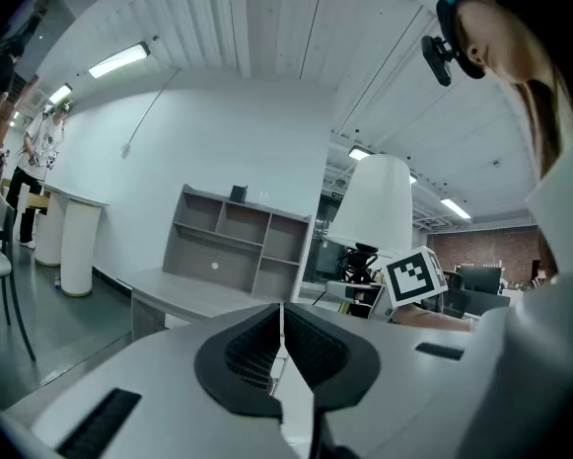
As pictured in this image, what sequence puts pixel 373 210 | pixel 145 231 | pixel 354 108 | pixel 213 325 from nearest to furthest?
1. pixel 213 325
2. pixel 373 210
3. pixel 145 231
4. pixel 354 108

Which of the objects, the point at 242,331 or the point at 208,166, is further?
the point at 208,166

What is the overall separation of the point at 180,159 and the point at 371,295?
143.5 centimetres

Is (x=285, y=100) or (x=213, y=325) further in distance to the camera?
(x=285, y=100)

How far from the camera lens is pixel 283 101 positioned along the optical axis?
3.867 feet

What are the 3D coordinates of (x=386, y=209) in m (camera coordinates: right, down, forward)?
(0.158, -0.032, 0.212)

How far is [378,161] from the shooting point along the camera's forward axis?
24.1 centimetres

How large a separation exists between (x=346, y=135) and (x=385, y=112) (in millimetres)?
694

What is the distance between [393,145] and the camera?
6.211 feet

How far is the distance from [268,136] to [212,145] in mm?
463

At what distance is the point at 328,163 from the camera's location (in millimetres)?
2797

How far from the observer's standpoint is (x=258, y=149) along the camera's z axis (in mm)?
1084

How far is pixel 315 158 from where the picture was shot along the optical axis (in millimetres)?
1149

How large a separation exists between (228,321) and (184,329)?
0.024 meters

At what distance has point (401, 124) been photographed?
1485mm

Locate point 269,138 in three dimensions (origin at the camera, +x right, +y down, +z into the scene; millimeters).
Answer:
(-133, -744, 1108)

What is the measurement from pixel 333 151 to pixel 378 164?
2613 millimetres

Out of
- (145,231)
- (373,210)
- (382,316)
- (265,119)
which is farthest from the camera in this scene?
(265,119)

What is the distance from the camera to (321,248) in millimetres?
3806

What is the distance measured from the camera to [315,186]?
3.674 ft

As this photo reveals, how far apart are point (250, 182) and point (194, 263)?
700 mm

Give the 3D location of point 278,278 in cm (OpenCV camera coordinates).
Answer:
(-5.4, 34.2, 99.6)

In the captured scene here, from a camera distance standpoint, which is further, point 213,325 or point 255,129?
point 255,129
